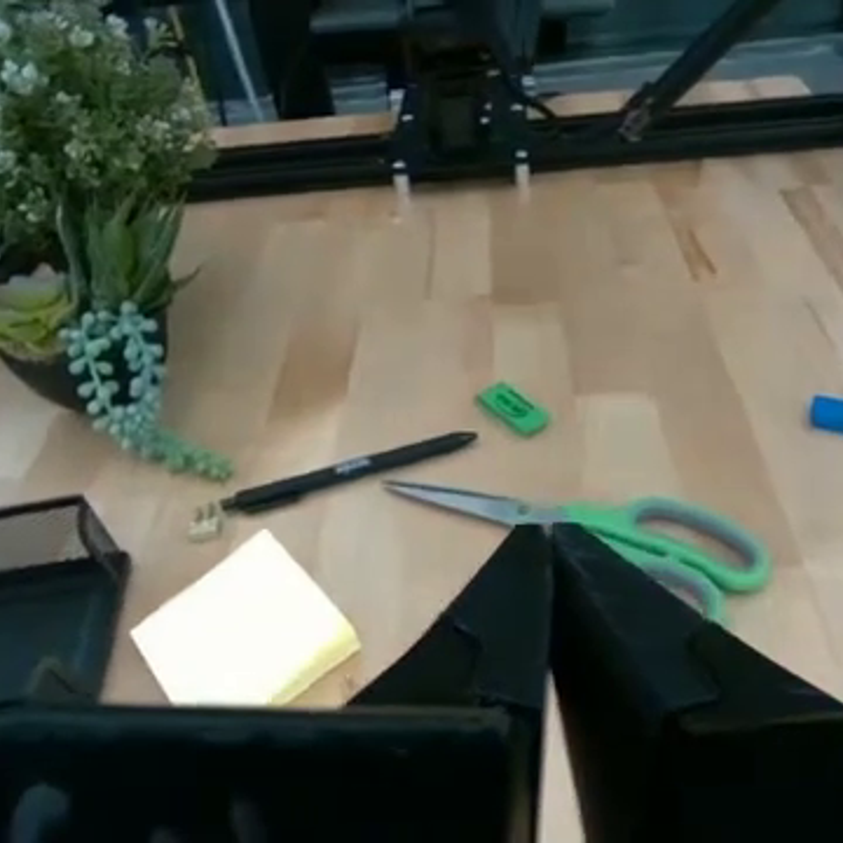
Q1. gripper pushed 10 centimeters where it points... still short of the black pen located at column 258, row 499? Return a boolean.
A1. true

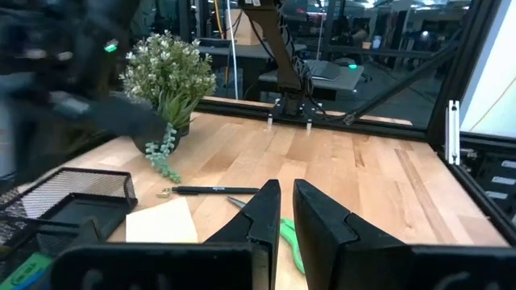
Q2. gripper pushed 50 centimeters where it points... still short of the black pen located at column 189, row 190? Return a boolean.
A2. false

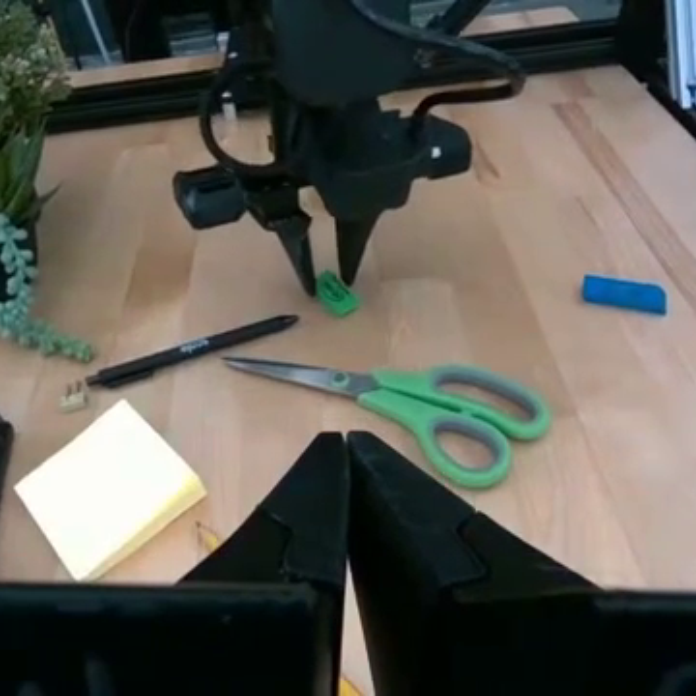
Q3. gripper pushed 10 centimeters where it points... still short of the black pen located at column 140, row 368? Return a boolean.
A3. true

